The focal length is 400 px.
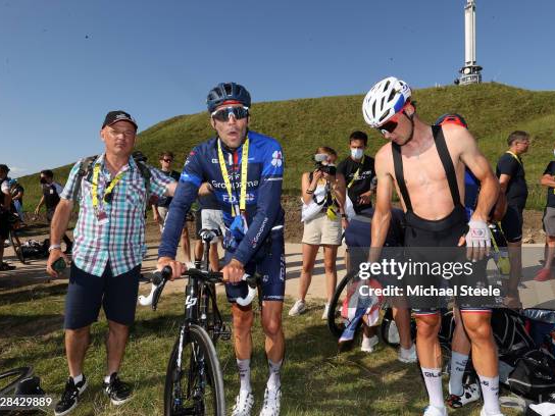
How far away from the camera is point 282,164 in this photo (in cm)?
323

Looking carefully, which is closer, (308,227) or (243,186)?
(243,186)

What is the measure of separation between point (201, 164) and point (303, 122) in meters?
47.9

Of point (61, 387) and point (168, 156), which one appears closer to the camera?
point (61, 387)

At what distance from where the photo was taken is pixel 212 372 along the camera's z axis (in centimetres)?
249

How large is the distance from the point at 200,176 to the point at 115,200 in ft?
2.86

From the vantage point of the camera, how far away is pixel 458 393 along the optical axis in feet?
11.7

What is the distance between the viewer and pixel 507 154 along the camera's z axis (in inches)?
253

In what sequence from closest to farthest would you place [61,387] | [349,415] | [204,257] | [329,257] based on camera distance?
[204,257], [349,415], [61,387], [329,257]

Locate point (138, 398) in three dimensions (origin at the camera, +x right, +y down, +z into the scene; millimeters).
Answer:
(-1347, 1843, 3880)

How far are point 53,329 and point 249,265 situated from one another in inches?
160

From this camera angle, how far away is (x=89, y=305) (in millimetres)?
3602

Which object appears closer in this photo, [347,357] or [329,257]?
[347,357]

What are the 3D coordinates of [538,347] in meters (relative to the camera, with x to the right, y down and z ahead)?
(2.63, 1.41, 3.91)

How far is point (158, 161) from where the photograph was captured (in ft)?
118

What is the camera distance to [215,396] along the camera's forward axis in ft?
8.15

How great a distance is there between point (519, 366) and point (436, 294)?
120 cm

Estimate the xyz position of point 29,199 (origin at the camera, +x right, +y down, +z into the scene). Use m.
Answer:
(-17.26, -0.61, 28.12)

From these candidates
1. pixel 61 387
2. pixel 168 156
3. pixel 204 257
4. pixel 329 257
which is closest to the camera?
pixel 204 257

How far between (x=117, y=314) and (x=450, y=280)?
3.00 metres

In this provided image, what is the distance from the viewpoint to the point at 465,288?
3103mm

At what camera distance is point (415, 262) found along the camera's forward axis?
330cm

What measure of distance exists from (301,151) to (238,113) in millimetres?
37681
